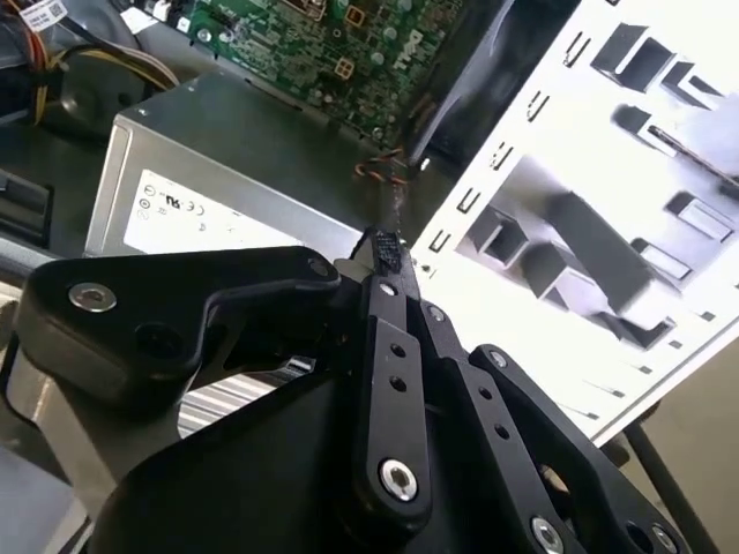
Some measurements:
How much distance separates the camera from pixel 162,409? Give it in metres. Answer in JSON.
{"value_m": 0.069}
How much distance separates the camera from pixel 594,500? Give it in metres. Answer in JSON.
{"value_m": 0.082}
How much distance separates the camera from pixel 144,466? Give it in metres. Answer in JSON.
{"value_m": 0.056}
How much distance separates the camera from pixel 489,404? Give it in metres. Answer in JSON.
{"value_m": 0.088}
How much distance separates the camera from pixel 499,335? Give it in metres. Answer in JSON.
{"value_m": 0.451}
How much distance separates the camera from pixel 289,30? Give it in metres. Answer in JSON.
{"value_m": 0.300}
